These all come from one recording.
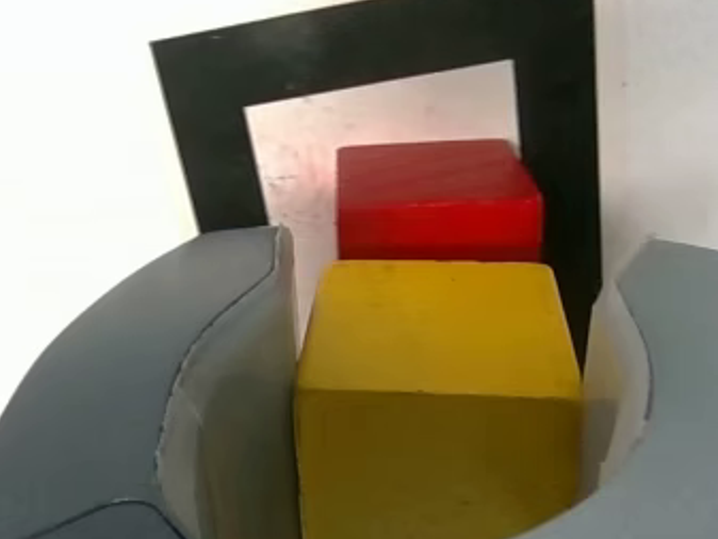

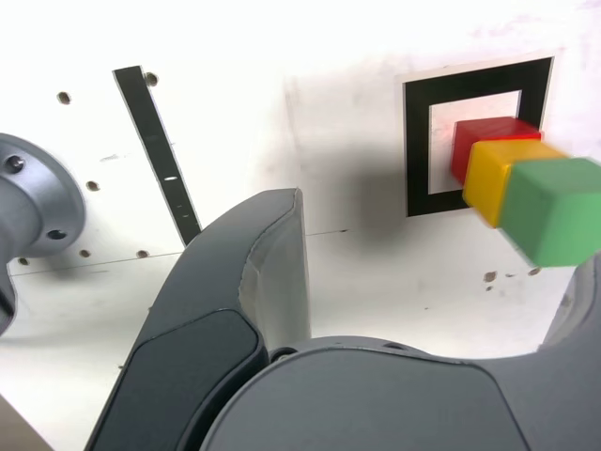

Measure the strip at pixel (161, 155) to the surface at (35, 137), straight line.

9.1 centimetres

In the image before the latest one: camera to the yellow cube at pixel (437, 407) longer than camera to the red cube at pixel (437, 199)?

no

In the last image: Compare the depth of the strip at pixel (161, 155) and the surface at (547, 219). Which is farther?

The strip at pixel (161, 155) is the more distant one.

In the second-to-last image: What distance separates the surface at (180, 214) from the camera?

Roughly 20.4 centimetres from the viewpoint.

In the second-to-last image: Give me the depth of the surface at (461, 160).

18.5 centimetres or so.

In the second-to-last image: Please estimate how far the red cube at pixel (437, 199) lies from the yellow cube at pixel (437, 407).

Best guess: 5.8 centimetres.

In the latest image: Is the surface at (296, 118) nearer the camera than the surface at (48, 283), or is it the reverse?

It looks like the surface at (296, 118) is nearer.

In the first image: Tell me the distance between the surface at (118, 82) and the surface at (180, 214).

About 3.5 centimetres, straight-line.

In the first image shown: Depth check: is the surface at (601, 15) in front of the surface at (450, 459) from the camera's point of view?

no

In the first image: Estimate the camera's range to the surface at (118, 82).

It's roughly 19.0 centimetres from the lens.

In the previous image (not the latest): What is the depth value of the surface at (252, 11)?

Roughly 18.5 centimetres from the viewpoint.

